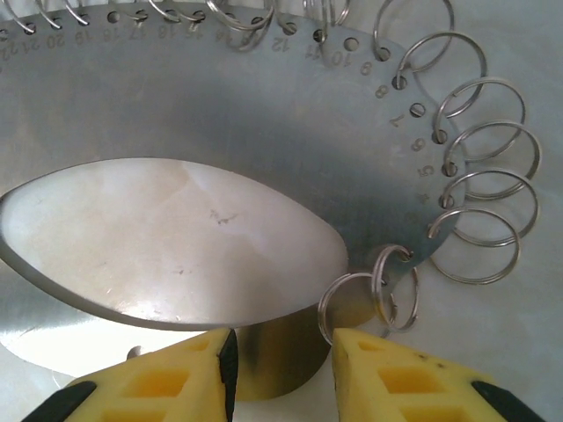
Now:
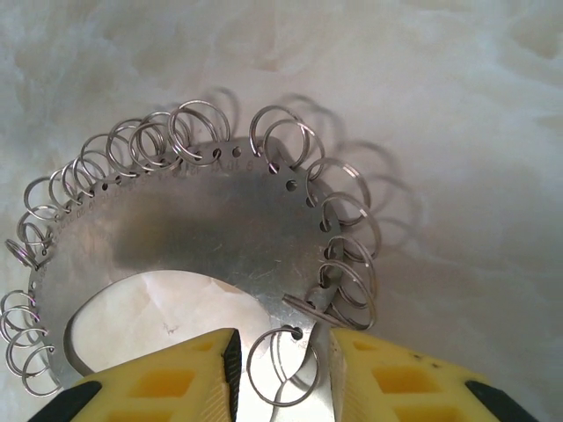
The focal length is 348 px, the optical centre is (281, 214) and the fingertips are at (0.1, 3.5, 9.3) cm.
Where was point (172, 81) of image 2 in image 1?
out of view
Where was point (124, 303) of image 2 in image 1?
[138, 183]
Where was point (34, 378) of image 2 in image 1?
out of view
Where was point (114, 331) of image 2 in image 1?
[119, 221]
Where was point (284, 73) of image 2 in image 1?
out of view
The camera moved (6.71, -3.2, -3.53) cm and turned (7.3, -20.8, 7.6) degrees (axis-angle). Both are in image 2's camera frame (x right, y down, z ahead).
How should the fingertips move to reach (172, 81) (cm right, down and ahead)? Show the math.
In image 1: out of view, so can't triangulate
Depth ≈ 15.8 cm
Right of the camera = (x - centre x) × depth / focal length = (172 - 281) × 15.8 / 348 = -4.9 cm
Down from the camera = (y - centre y) × depth / focal length = (81 - 214) × 15.8 / 348 = -6.0 cm
Offset = (right, down, depth) - fingertips = (-4.9, -6.0, 15.8) - (0.1, 3.5, 9.3) = (-5.0, -9.5, 6.5) cm
Between the fingers? no
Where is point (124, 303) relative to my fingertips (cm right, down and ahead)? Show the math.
In image 1: (138, 183)
Lens distortion: small
With the camera's turn undone = (138, 183) rotated by (-7.3, 20.8, -7.6) degrees = (272, 238)
Shift in x = 272 - 124 = 148 px
Pixels from centre = 272 - 281 = -9 px
Depth = (focal length × move right - pixels from centre × move ahead) / shift = (348 × 6.71 - (-9) × (-3.53)) / 148 = (2335.08 - 31.77) / 148 = 2303.31 / 148 = 15.6 cm
Right of the camera = (x - centre x) × depth / focal length = (124 - 281) × 15.6 / 348 = -7.0 cm
Down from the camera = (y - centre y) × depth / focal length = (303 - 214) × 15.6 / 348 = 4.0 cm
Offset = (right, down, depth) - fingertips = (-7.0, 4.0, 15.6) - (0.1, 3.5, 9.3) = (-7.1, 0.5, 6.3) cm
Between the fingers? no
